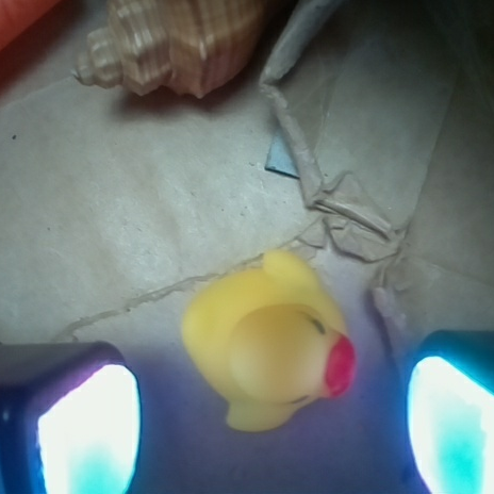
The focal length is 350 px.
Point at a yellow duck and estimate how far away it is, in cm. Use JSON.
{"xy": [266, 334], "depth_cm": 5.9}
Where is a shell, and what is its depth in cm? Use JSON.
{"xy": [181, 36], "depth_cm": 6.8}
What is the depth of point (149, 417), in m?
0.078
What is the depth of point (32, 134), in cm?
8.8
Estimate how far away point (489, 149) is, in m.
0.084
